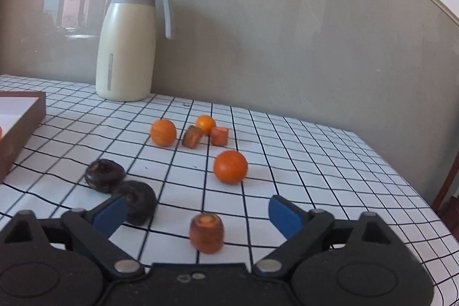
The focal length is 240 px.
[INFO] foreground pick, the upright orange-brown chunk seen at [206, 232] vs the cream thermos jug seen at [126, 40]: The upright orange-brown chunk
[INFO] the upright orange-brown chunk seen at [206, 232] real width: 3.0 cm
